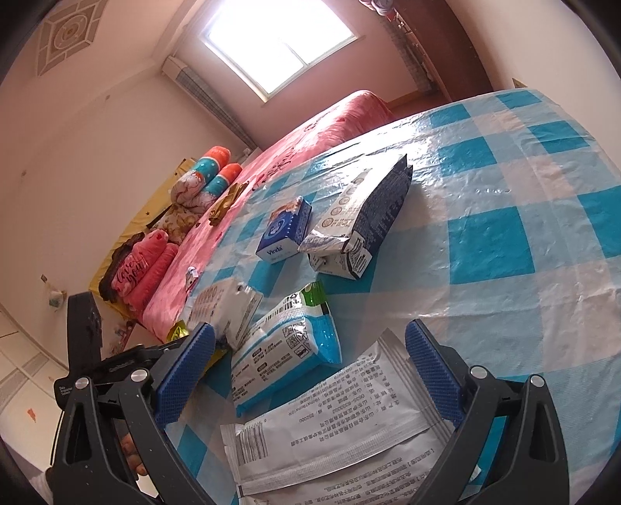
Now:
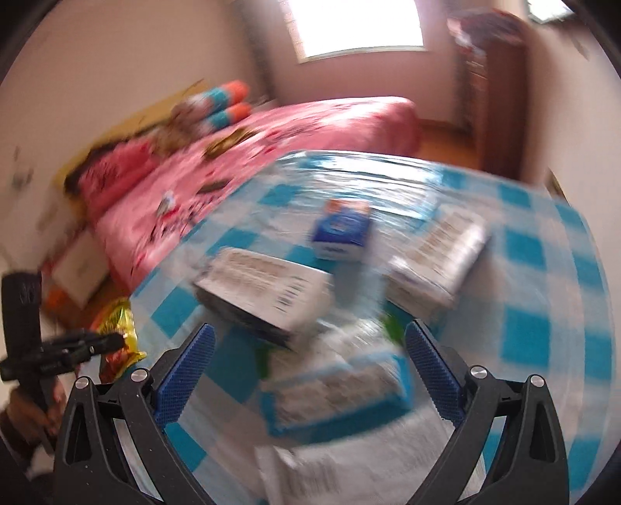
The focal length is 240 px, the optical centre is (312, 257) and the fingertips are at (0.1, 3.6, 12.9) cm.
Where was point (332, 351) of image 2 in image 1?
[259, 329]
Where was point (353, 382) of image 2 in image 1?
[270, 348]
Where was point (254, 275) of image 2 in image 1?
[206, 302]
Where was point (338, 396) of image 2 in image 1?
[263, 364]
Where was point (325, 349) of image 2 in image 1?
[256, 329]
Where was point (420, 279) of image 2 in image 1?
[326, 239]
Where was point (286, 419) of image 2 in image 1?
[237, 396]
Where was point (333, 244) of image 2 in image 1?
[269, 246]
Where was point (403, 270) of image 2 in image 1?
[312, 240]
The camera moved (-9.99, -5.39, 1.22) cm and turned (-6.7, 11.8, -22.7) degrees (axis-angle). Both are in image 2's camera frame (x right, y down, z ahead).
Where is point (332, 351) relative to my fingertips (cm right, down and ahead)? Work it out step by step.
Same point in image 1: (259, 329)
Lens distortion: small
Corrected for the turn = (259, 329) rotated by (6.7, -11.8, 22.7) degrees = (187, 267)
Disparity in x = 187 - 332 = -145 px
Pixels from centre = 187 - 312 = -125 px
Depth = (focal length * move right - pixels from centre * move ahead) / disparity = (240 * (-9.99) - (-125) * 1.22) / (-145) = (-2397.6 - (-152.5)) / (-145) = -2245.1 / (-145) = 15.5 cm
Right of the camera: about 1.4 cm
Down from the camera: about 6.5 cm
From the fingertips = (right, down, depth) - fingertips = (1.4, 6.5, 15.5) - (0.1, 3.6, 12.9) = (1.3, 2.9, 2.6) cm
Between the fingers? no
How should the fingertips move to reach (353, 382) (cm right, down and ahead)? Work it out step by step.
Same point in image 1: (270, 348)
Lens distortion: large, but it mostly cancels out here
Corrected for the turn = (270, 348) rotated by (6.7, -11.8, 22.7) degrees = (191, 289)
Disparity in x = 191 - 353 = -162 px
Pixels from centre = 191 - 312 = -121 px
Depth = (focal length * move right - pixels from centre * move ahead) / disparity = (240 * (-9.99) - (-121) * 1.22) / (-162) = (-2397.6 - (-147.62)) / (-162) = -2249.98 / (-162) = 13.9 cm
Right of the camera: about 2.6 cm
Down from the camera: about 8.2 cm
From the fingertips = (right, down, depth) - fingertips = (2.6, 8.2, 13.9) - (0.1, 3.6, 12.9) = (2.5, 4.6, 1.0) cm
Between the fingers? no
